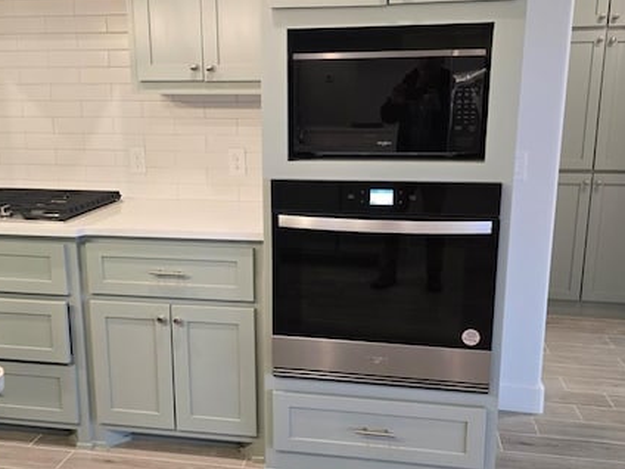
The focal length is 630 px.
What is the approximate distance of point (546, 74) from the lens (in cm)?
259

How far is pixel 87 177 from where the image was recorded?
9.64 feet

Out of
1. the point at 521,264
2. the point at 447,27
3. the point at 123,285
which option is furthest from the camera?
the point at 521,264

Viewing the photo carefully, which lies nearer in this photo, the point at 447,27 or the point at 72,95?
the point at 447,27

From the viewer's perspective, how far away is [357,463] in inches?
90.3

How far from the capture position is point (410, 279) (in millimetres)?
2084

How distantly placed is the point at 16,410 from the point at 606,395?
266 cm

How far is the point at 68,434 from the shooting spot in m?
2.62

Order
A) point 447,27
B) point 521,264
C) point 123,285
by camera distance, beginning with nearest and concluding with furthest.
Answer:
point 447,27
point 123,285
point 521,264

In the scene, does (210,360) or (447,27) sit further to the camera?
(210,360)

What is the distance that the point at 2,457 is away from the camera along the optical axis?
2.45 m

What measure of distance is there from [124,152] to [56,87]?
43cm

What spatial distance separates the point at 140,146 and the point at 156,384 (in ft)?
3.66

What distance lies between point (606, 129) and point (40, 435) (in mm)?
3527

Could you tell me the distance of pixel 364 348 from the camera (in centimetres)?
216

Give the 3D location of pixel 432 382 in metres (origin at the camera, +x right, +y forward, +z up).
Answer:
(0.41, 2.15, -0.50)

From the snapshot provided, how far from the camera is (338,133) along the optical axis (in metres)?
2.05

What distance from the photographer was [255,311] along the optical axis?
2283mm

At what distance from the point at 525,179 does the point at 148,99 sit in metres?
1.71

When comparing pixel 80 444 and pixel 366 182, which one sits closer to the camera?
pixel 366 182

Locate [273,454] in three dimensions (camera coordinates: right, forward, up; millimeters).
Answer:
(-147, 2342, -825)

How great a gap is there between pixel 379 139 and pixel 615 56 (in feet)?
8.04

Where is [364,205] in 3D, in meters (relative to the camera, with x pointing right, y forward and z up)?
(0.17, 2.04, 0.09)
